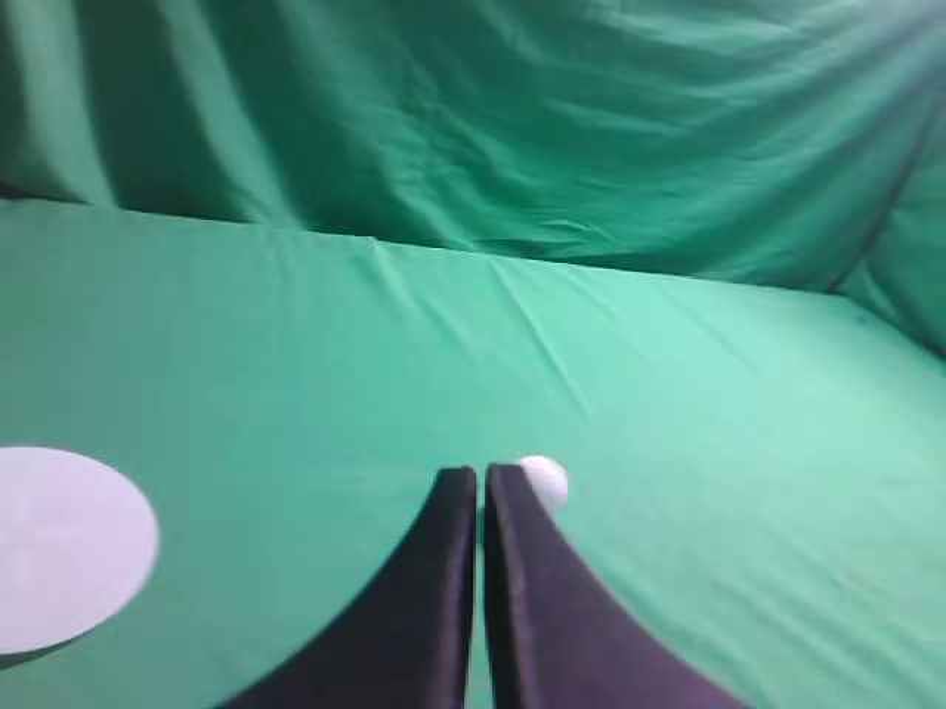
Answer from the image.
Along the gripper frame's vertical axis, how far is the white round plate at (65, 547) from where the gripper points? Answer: Down 5.6 in.
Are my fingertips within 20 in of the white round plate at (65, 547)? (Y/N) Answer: Y.
